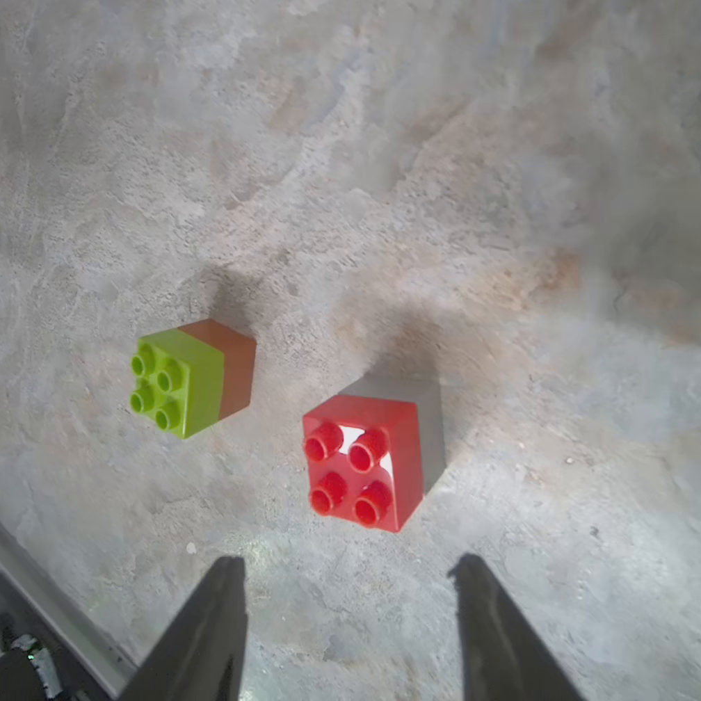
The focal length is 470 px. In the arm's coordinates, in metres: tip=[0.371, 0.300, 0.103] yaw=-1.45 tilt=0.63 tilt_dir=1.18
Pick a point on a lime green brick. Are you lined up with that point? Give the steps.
Lime green brick: pixel (179, 366)
Going straight down, the gripper lands at: (476, 428)
Offset right in the picture ≈ -0.108 m
Offset up in the picture ≈ 0.013 m
Picture right, in the arm's axes = (cos(yaw), sin(yaw)) = (cos(-1.45), sin(-1.45)) = (0.121, -0.993)
Picture up, in the arm's axes = (-sin(yaw), cos(yaw)) = (0.993, 0.121)
Move = offset right × picture right + offset up × picture up = -0.108 × (0.121, -0.993) + 0.013 × (0.993, 0.121) = (0.000, 0.109) m
Target = tip + move = (0.371, 0.300) + (0.000, 0.109) = (0.371, 0.409) m
Length of the move = √(0.000² + 0.109²) = 0.109 m
Lined up (within 0.02 m)? 0.109 ≥ 0.02, so no
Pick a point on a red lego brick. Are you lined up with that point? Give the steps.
Red lego brick: pixel (359, 432)
Going straight down, the gripper lands at: (476, 428)
Offset right in the picture ≈ -0.024 m
Offset up in the picture ≈ 0.007 m
Picture right, in the arm's axes = (cos(yaw), sin(yaw)) = (cos(-1.45), sin(-1.45)) = (0.121, -0.993)
Picture up, in the arm's axes = (-sin(yaw), cos(yaw)) = (0.993, 0.121)
Move = offset right × picture right + offset up × picture up = -0.024 × (0.121, -0.993) + 0.007 × (0.993, 0.121) = (0.004, 0.025) m
Target = tip + move = (0.371, 0.300) + (0.004, 0.025) = (0.375, 0.325) m
Length of the move = √(0.004² + 0.025²) = 0.025 m
Lined up (within 0.02 m)? 0.025 ≥ 0.02, so no
